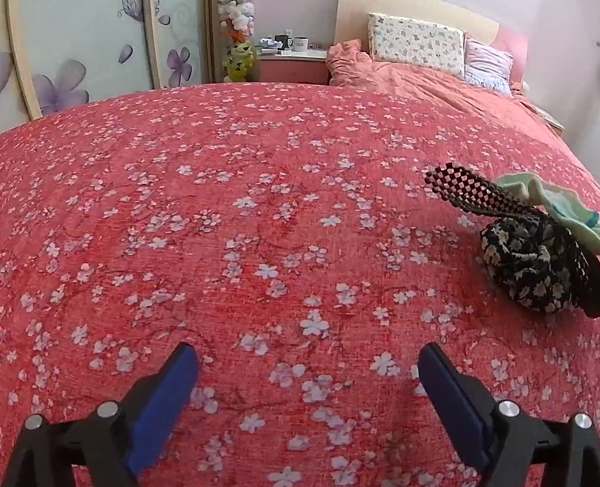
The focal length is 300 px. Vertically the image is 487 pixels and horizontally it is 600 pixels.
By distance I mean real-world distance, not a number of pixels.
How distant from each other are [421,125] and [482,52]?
6.646ft

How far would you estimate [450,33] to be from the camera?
4.623ft

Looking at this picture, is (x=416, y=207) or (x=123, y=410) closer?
(x=123, y=410)

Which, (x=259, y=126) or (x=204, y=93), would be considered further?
(x=204, y=93)

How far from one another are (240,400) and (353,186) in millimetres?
148

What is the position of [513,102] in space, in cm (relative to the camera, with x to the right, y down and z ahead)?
(136.8, -96.6, 141.9)

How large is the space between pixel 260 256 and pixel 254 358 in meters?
0.054

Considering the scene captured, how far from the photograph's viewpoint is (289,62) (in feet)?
5.111

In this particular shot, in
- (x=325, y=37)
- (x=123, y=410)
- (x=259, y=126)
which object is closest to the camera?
(x=123, y=410)

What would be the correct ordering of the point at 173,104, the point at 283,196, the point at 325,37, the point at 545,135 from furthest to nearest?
1. the point at 325,37
2. the point at 545,135
3. the point at 173,104
4. the point at 283,196

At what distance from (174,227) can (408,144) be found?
207 millimetres

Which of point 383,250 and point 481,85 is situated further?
point 481,85

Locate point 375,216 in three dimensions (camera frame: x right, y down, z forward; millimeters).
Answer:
(45, -17, 178)

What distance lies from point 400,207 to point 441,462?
0.150 meters

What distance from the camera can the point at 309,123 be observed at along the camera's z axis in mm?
262

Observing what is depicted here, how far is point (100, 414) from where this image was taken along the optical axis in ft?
0.193

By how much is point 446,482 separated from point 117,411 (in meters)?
0.120

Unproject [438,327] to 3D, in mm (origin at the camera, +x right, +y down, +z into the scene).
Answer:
(66, 39, 128)

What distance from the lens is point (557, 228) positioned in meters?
0.124

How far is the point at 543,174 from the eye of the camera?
0.261m

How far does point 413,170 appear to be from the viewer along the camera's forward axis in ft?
0.724

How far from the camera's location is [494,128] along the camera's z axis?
12.99 inches

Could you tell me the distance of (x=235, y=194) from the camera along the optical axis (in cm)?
18.5
